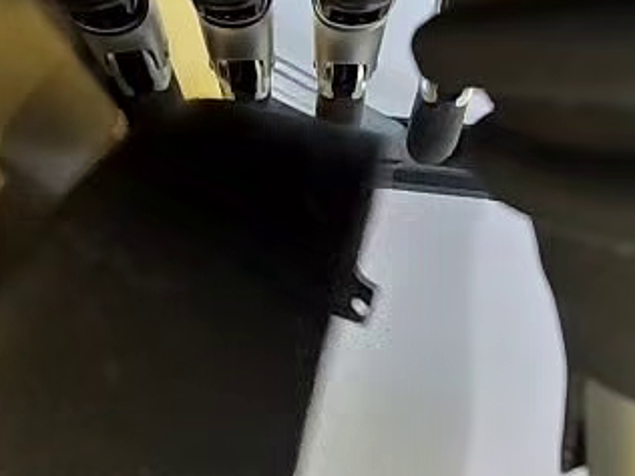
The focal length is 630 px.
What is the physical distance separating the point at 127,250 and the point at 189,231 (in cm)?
1.1

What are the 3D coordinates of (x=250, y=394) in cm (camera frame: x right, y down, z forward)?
(-1.0, 2.3, 9.1)

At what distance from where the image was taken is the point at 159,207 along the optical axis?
0.11m

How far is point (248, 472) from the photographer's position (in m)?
0.08

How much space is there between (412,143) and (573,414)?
0.372 ft

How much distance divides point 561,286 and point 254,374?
0.152 feet

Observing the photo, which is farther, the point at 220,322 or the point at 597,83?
the point at 220,322

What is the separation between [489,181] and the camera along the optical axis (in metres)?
0.07

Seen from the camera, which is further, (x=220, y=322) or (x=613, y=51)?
(x=220, y=322)

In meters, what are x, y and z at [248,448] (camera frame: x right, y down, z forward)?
(-0.010, 0.030, 0.086)

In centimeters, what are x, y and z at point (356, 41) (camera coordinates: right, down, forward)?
(0.8, -4.4, 14.5)

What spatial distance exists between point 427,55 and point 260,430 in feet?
0.18

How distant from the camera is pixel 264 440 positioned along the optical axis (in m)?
0.09

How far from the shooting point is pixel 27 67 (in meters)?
0.12

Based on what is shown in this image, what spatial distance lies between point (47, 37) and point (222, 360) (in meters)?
0.08

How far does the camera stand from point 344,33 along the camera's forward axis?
0.14m

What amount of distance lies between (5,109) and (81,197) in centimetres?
2.2

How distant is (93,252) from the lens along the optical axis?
0.342 feet

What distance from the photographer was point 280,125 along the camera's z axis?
5.02 inches

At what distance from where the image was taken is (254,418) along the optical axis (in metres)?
0.09
